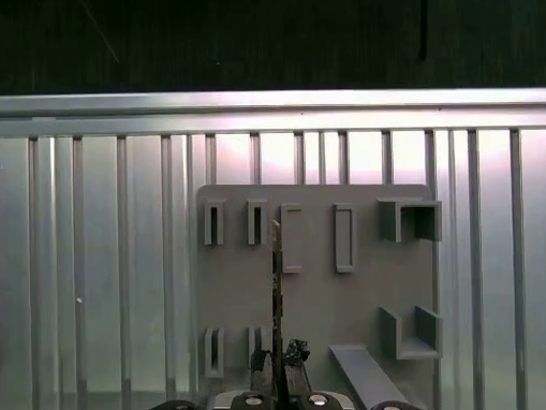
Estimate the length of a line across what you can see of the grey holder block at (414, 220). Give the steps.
Actual size ≈ 4.9 cm
Opposite edges: (379, 220), (440, 220)
Size in pixels = 440 − 379 = 61 px
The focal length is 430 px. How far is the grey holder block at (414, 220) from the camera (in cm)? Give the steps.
Distance from the camera = focal length × actual size / size in pixels = 430 × 4.9 / 61 = 34.5 cm
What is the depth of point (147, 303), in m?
0.38
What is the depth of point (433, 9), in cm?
120.6
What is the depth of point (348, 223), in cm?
36.7
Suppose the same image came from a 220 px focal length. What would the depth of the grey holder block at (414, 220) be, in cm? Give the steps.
Distance from the camera = focal length × actual size / size in pixels = 220 × 4.9 / 61 = 17.7 cm
